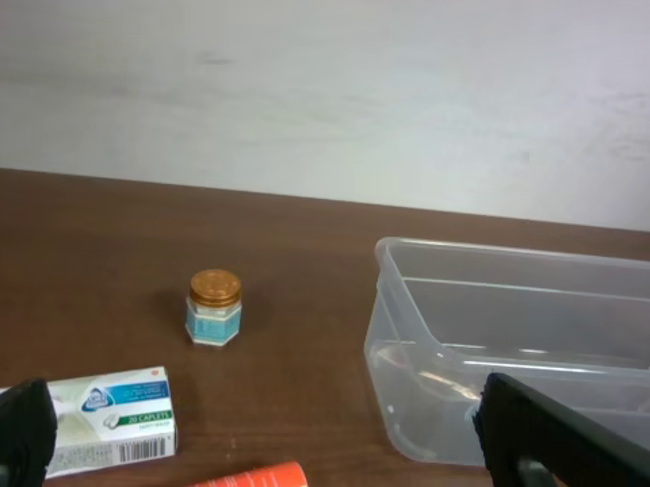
From the camera's view, if a tape measure were pulled out from the gripper to reach the jar, which way would it extend, left or right? left
After exchanging the two side halves of this picture, would the right half contain the part of the box seen at <114, 406>? yes
In a left-to-right mirrored copy of this picture, which half holds the jar: right or left? right
